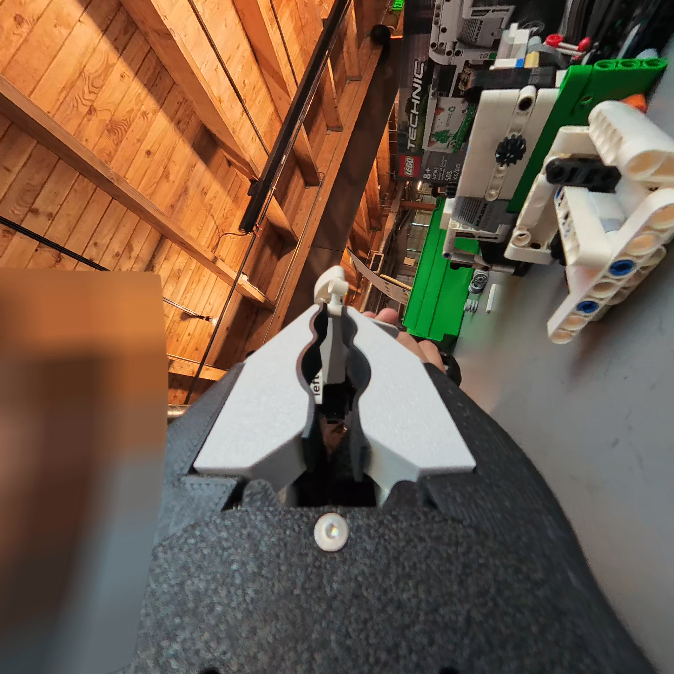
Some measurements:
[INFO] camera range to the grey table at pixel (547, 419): 13 cm.
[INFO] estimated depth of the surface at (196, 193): 308 cm.
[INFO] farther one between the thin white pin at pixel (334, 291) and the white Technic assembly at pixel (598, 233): The thin white pin.
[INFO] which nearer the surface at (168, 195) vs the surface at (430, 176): The surface at (430, 176).
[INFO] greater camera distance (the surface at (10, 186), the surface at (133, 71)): The surface at (133, 71).
